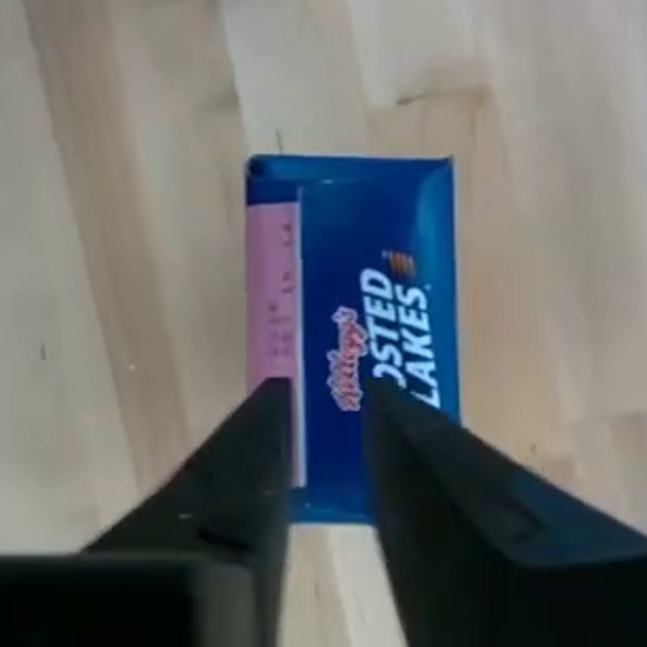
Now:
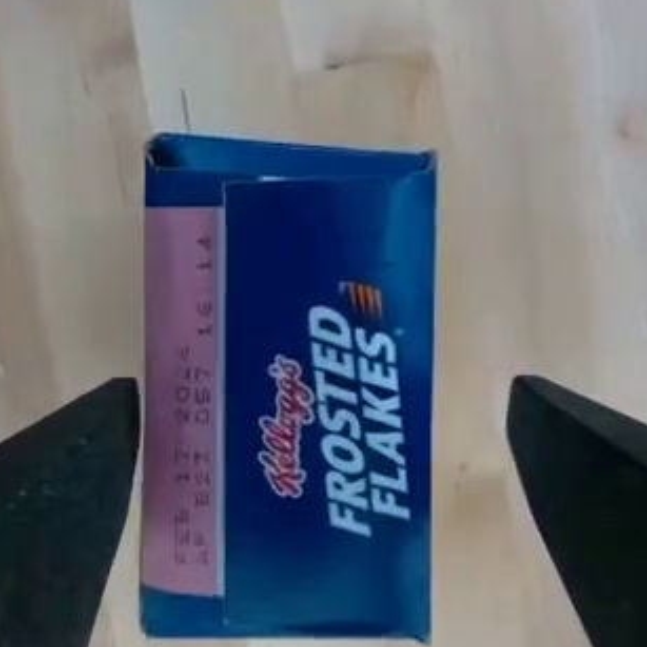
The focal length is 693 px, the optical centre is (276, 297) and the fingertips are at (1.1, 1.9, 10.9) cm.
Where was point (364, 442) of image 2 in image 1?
[404, 368]
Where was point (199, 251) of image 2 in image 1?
[282, 234]
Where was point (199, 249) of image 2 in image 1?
[282, 233]
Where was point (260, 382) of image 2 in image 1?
[327, 326]
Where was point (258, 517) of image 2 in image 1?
[329, 426]
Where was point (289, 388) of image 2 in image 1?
[349, 330]
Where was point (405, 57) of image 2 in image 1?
[465, 91]
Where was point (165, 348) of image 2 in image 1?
[261, 304]
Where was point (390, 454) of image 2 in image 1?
[425, 378]
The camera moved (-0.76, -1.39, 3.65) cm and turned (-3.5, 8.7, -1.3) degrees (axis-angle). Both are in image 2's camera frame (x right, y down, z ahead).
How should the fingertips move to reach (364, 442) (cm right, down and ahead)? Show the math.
Match in image 1: (404, 368)
Lens distortion: small
Without the rotation = (404, 368) rotated by (3.5, -8.7, 1.3) degrees = (296, 326)
Parallax in y = 326 - 442 = -116 px
Pixels from centre = 326 - 297 = 29 px
Depth = (focal length * move down - pixels from centre * move ahead) / parallax = (693 * (-1.39) - 29 * 3.65) / (-116) = (-963.27 - 105.85) / (-116) = -1069.12 / (-116) = 9.2 cm
Right of the camera = (x - centre x) * depth / focal length = (364 - 276) * 9.2 / 693 = 1.2 cm
Down from the camera = (y - centre y) * depth / focal length = (442 - 297) * 9.2 / 693 = 1.9 cm
Offset = (right, down, depth) - fingertips = (1.2, 1.9, 9.2) - (1.1, 1.9, 10.9) = (0.1, 0.0, -1.7) cm
Would closing now pinch that exact spot? yes
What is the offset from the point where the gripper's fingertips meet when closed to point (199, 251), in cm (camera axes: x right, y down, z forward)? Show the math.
Match in image 1: (282, 234)
Lens distortion: small
Without the rotation = (282, 234) rotated by (3.5, -8.7, 1.3) degrees = (178, 189)
Parallax in y = 189 - 251 = -62 px
Pixels from centre = 189 - 297 = -108 px
Depth = (focal length * move down - pixels from centre * move ahead) / parallax = (693 * (-1.39) - (-108) * 3.65) / (-62) = (-963.27 - (-394.2)) / (-62) = -569.07 / (-62) = 9.2 cm
Right of the camera = (x - centre x) * depth / focal length = (199 - 276) * 9.2 / 693 = -1.0 cm
Down from the camera = (y - centre y) * depth / focal length = (251 - 297) * 9.2 / 693 = -0.6 cm
Offset = (right, down, depth) - fingertips = (-1.0, -0.6, 9.2) - (1.1, 1.9, 10.9) = (-2.1, -2.5, -1.7) cm
Would closing now pinch that exact spot? no
